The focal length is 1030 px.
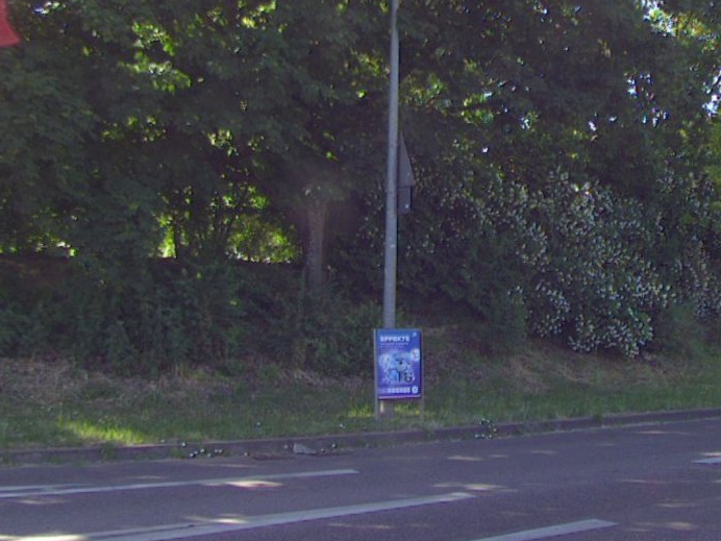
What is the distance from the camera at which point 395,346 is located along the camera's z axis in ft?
44.2

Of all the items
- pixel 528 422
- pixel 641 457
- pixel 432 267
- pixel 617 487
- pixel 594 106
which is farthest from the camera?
pixel 432 267

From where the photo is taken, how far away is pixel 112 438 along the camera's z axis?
435 inches

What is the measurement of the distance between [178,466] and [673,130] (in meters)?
18.8

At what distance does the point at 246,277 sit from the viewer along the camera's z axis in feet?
54.6

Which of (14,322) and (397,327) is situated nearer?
(14,322)

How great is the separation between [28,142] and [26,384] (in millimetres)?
3058

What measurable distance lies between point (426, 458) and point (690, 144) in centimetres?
2014

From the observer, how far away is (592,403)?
15055mm

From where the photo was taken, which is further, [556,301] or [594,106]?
[556,301]

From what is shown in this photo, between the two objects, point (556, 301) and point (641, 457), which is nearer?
point (641, 457)

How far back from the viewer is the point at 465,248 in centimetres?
1963

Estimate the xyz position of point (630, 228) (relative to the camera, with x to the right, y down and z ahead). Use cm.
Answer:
(571, -85, 2159)

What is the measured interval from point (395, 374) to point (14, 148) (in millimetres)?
5323

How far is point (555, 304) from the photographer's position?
20178 millimetres

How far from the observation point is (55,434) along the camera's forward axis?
36.5ft

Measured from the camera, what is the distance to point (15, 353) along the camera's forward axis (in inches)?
561

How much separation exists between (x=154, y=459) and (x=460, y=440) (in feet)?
12.4

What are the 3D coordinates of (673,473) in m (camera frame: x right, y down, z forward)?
(3.00, 1.87, 9.70)

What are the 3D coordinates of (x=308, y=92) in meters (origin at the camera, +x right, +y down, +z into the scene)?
(-0.68, -2.31, 14.12)

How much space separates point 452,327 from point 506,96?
15.5 ft

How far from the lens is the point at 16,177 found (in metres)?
13.0

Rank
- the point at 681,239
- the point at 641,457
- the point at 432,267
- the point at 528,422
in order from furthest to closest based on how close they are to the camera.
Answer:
the point at 681,239, the point at 432,267, the point at 528,422, the point at 641,457
